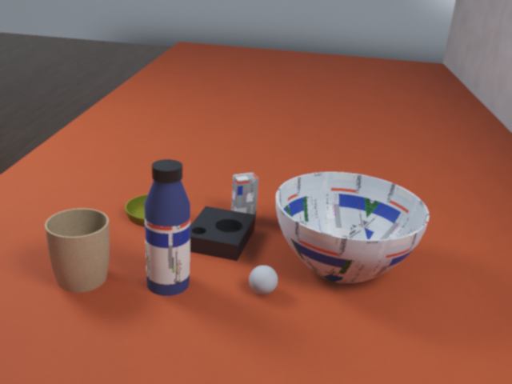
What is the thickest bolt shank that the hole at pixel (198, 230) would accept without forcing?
1.8cm.
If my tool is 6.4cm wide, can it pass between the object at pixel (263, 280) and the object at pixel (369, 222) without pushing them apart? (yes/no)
No.
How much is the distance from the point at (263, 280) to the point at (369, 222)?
18.3cm.
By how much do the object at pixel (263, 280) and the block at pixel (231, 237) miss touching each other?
5.0cm.
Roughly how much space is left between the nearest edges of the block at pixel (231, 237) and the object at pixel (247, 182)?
0.8cm.
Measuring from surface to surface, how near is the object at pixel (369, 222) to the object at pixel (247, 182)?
6.2cm.
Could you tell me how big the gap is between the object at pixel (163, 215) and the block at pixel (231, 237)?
4.5cm.
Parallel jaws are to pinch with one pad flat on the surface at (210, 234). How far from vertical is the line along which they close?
1 deg.
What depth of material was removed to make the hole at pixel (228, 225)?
1.4cm.
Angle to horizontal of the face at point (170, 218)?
89 deg.
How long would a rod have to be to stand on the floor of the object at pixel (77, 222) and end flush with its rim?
6.4cm.
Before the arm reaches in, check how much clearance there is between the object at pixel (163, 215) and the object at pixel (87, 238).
3.9cm.
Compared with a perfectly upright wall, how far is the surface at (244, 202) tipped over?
0 deg.
